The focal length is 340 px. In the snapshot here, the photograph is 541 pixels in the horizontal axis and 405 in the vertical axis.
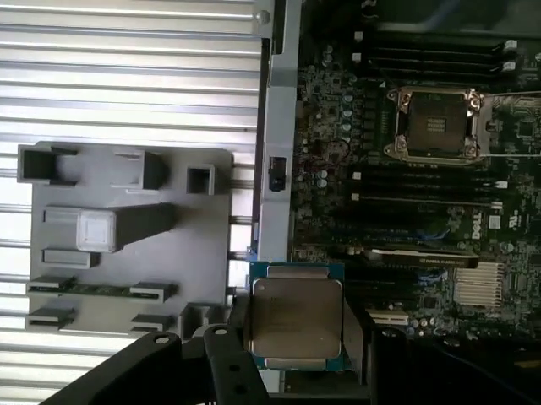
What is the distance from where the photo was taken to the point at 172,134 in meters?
0.36

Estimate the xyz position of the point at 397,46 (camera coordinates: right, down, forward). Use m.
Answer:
(0.127, -0.161, 0.333)

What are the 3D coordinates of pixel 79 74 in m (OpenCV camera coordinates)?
(-0.212, -0.146, 0.365)

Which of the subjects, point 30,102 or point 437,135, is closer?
point 437,135

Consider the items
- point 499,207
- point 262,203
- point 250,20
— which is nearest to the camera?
point 262,203

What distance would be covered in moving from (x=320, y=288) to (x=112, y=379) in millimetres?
99

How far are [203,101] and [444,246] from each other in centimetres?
29.7

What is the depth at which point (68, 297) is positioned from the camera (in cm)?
36.7

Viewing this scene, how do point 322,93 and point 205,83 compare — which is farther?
point 205,83

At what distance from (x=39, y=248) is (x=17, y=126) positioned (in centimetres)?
13.8

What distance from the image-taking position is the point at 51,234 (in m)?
0.36

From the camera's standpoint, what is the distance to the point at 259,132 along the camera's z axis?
34.5 centimetres

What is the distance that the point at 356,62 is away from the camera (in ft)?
1.07

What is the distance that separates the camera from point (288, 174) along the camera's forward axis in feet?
0.63

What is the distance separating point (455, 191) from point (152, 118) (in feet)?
1.08

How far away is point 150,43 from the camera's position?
361 millimetres

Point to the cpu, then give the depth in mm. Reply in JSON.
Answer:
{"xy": [296, 316], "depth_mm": 158}

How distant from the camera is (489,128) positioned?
0.34 metres
